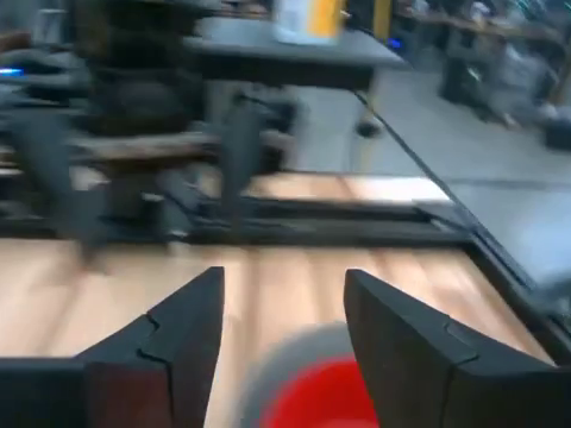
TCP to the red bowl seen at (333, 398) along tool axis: 65 millimeters
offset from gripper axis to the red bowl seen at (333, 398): 31 millimeters to the right / 111 millimeters down
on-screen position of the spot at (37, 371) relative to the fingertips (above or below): below
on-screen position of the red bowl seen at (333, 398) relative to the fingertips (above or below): below
